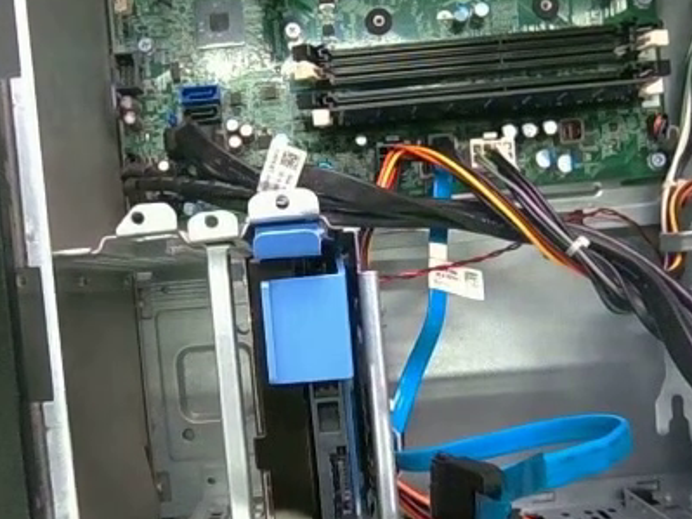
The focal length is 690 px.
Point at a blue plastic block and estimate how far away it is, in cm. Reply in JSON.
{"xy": [307, 327], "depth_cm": 17.2}
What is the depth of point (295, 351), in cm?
17.2
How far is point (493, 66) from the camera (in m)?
0.300
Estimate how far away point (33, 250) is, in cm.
16.2
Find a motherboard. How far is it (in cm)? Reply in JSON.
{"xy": [349, 16], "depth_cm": 30.9}
